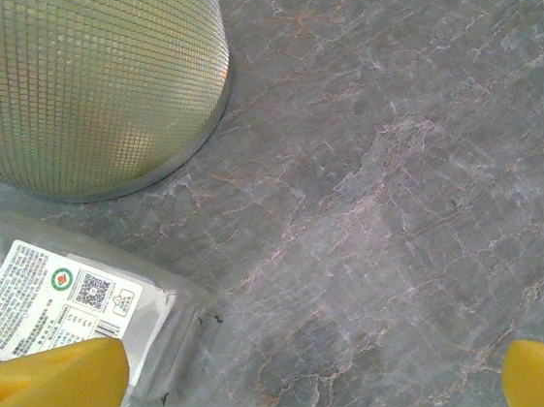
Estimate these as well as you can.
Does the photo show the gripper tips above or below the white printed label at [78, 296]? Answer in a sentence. The gripper tips appear below the white printed label at [78, 296] in the photo.
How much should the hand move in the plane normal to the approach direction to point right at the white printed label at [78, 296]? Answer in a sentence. Move the gripper 13.2 centimeters left and 5.9 centimeters down.
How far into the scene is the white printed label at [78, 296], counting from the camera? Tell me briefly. 20.9 centimeters, roughly.
